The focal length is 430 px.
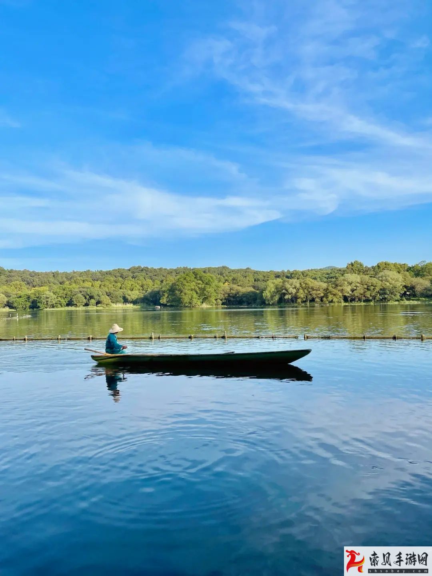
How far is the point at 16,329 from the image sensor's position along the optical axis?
172 ft

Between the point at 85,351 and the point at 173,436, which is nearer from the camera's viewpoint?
the point at 173,436

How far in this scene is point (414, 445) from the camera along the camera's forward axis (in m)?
9.60

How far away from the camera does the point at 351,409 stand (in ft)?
42.1

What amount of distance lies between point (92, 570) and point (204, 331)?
120ft

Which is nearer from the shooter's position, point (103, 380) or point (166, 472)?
point (166, 472)

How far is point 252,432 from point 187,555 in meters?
5.04

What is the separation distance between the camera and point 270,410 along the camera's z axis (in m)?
13.0

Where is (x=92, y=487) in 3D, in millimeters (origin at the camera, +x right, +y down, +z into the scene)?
(-2253, 3636, 7898)

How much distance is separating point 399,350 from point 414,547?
21.1m

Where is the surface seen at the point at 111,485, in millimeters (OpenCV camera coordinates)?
(-1918, 3602, 7902)

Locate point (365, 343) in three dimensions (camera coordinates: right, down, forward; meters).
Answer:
(10.00, 3.75, 28.97)

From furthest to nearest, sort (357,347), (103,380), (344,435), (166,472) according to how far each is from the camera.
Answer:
1. (357,347)
2. (103,380)
3. (344,435)
4. (166,472)

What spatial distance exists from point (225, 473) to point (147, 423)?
4.10 meters

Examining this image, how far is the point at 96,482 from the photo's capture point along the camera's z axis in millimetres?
8055

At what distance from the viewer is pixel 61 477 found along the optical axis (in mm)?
8375

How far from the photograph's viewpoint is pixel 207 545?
6078 millimetres

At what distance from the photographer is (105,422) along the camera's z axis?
1202cm

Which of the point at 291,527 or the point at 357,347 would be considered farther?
the point at 357,347

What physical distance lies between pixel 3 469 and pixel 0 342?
29.2 metres

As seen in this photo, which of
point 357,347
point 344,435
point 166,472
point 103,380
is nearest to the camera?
point 166,472

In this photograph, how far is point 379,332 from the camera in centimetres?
3625

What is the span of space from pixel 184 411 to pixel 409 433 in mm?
6121
